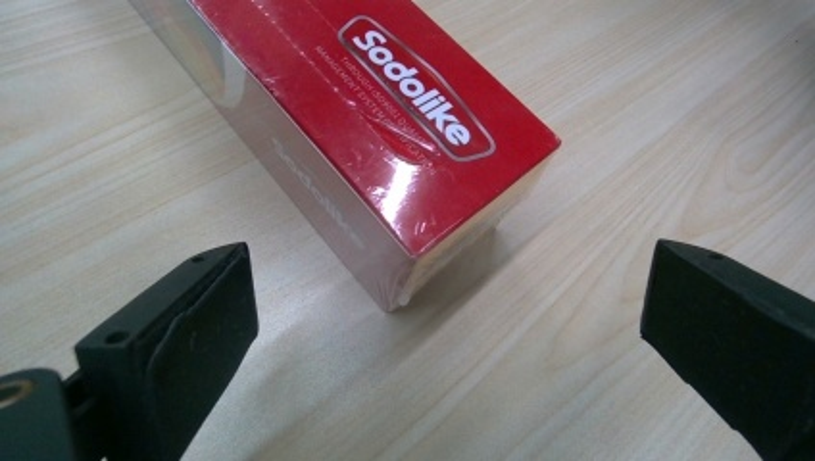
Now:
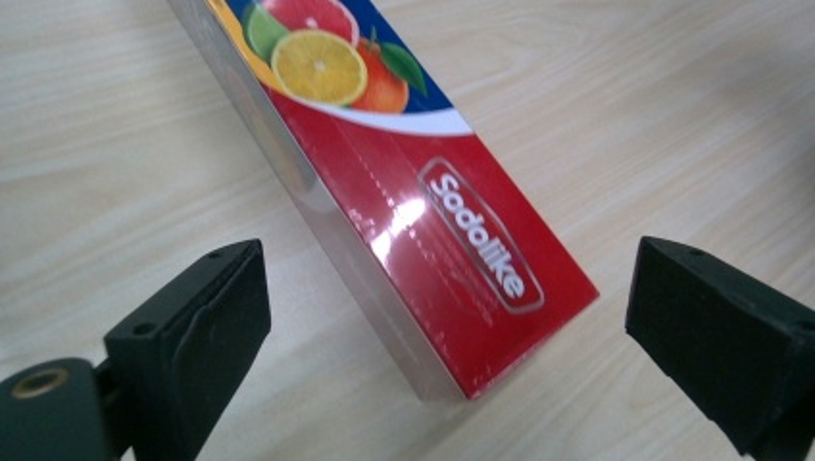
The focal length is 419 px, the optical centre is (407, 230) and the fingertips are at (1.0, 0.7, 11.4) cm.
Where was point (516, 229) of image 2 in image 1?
[456, 79]
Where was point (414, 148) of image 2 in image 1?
[332, 8]
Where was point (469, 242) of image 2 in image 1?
[402, 94]
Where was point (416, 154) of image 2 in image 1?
[335, 13]
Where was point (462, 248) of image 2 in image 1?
[393, 100]
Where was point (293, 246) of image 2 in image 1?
[228, 165]
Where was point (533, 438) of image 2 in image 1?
[516, 341]
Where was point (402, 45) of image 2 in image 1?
out of view
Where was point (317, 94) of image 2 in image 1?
out of view
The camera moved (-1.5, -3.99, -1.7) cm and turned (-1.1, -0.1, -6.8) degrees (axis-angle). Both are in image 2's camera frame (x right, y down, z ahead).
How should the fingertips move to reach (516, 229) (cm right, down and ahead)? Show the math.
Match in image 1: (456, 79)
Lens distortion: small
Without the rotation = (456, 79) rotated by (1.1, 0.1, 6.8) degrees = (475, 77)
Parallax in y = 77 − 229 = -152 px
Pixels from centre = 77 − 230 = -153 px
Depth = (focal length × move down − pixels from centre × move ahead) / parallax = (419 × (-3.99) − (-153) × (-1.7)) / (-152) = (-1671.81 − 260.1) / (-152) = -1931.91 / (-152) = 12.7 cm
Right of the camera = (x − centre x) × depth / focal length = (516 − 407) × 12.7 / 419 = 3.3 cm
Down from the camera = (y − centre y) × depth / focal length = (229 − 230) × 12.7 / 419 = 0.0 cm
From the fingertips = (right, down, depth) − fingertips = (3.3, 0.0, 12.7) − (1.0, 0.7, 11.4) = (2.3, -0.7, 1.3) cm
If I closed now, would that point be between the fingertips? no
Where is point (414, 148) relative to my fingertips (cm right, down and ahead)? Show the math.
Match in image 1: (332, 8)
Lens distortion: small
Without the rotation = (332, 8) rotated by (1.1, 0.1, 6.8) degrees = (360, -10)
Parallax in y = -10 − 148 = -158 px
Pixels from centre = -10 − 230 = -240 px
Depth = (focal length × move down − pixels from centre × move ahead) / parallax = (419 × (-3.99) − (-240) × (-1.7)) / (-158) = (-1671.81 − 408) / (-158) = -2079.81 / (-158) = 13.2 cm
Right of the camera = (x − centre x) × depth / focal length = (414 − 407) × 13.2 / 419 = 0.2 cm
Down from the camera = (y − centre y) × depth / focal length = (148 − 230) × 13.2 / 419 = -2.6 cm
From the fingertips = (right, down, depth) − fingertips = (0.2, -2.6, 13.2) − (1.0, 0.7, 11.4) = (-0.8, -3.3, 1.8) cm
If I closed now, would that point be between the fingertips? no
